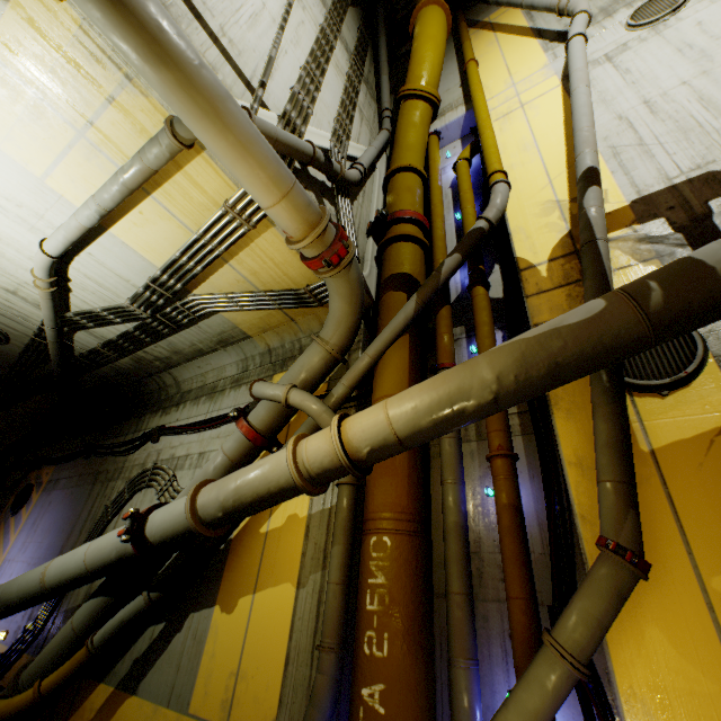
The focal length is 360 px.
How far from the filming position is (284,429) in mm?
5625

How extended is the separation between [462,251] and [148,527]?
5.23 meters

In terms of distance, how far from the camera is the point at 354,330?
505 centimetres

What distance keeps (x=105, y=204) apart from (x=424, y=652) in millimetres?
5840

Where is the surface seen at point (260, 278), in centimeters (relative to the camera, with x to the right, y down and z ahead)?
(-153, -125, 553)

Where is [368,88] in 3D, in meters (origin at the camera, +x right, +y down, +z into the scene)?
(0.21, -6.86, 9.09)

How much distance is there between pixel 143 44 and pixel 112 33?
0.73 feet

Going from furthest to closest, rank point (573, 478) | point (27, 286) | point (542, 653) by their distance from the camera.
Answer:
point (27, 286), point (573, 478), point (542, 653)

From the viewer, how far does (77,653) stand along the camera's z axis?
4.46m

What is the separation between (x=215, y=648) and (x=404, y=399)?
12.9 feet

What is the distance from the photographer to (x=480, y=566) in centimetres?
365

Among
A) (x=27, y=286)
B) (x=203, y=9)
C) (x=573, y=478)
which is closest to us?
(x=573, y=478)

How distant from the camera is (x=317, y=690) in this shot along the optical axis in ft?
10.5

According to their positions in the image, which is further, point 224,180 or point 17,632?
point 17,632

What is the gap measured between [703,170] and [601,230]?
151 centimetres

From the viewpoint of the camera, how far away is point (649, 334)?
2.48m

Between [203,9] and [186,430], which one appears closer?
[203,9]

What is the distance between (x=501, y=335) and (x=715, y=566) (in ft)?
9.95

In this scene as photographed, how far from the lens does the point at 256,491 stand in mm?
3621

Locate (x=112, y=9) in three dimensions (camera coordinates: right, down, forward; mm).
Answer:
(-1806, -2551, 2621)

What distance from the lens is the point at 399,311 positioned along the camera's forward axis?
5.00 metres

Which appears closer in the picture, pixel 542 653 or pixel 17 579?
pixel 542 653

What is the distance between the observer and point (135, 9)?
2.66m
